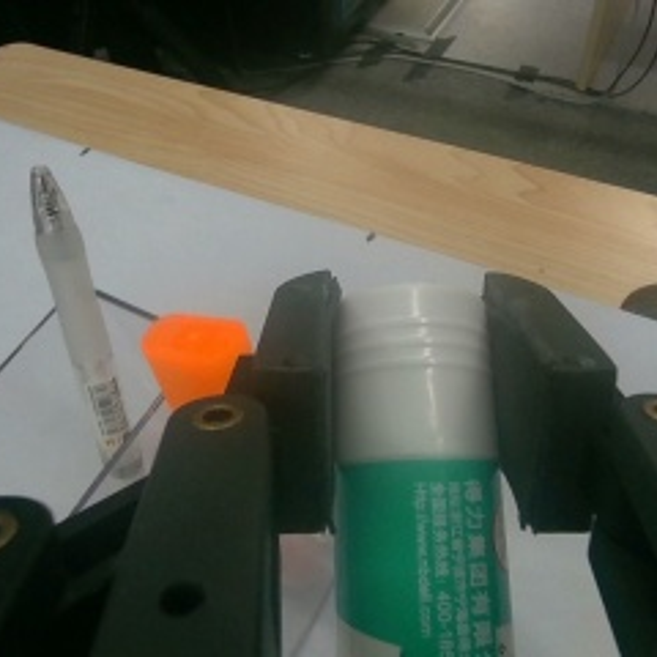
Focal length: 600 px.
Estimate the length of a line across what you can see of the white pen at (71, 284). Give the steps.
Physical span ~ 8.5 cm
Endpoints: (37, 167), (119, 448)
Apparent span = sqrt((119 - 37)**2 + (448 - 167)**2) = 293 px
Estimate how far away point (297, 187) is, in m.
0.367
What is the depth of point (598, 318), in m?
0.271
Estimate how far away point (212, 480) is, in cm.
6.3
